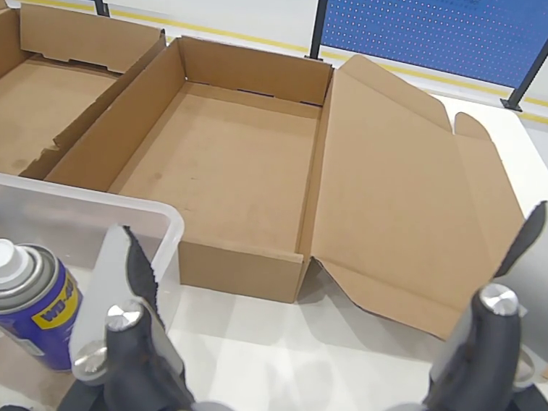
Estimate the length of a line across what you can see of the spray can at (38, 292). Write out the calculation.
Physical size ≈ 4.8 cm
Edges: (4, 333), (63, 263)
Apparent size = √((63 - 4)² + (333 - 263)²) = 92 px
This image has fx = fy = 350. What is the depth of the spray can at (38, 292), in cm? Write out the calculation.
Distance = focal length × physical size / apparent size = 350 × 4.8 / 92 = 18.3 cm
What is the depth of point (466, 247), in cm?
35.4
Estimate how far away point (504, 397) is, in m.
0.066
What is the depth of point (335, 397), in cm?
25.5
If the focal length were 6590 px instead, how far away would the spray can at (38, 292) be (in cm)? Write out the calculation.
Distance = focal length × physical size / apparent size = 6590 × 4.8 / 92 = 343.8 cm
